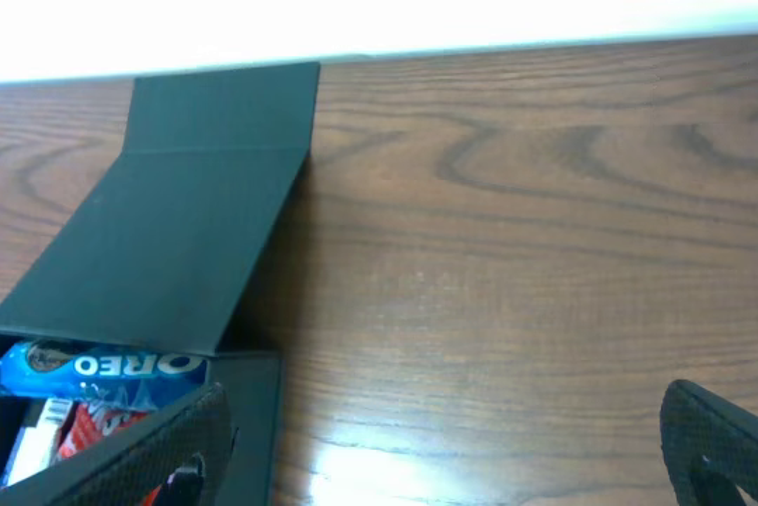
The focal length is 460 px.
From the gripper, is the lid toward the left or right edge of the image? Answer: left
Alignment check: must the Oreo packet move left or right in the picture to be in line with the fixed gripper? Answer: right
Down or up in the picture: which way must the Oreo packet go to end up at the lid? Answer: up
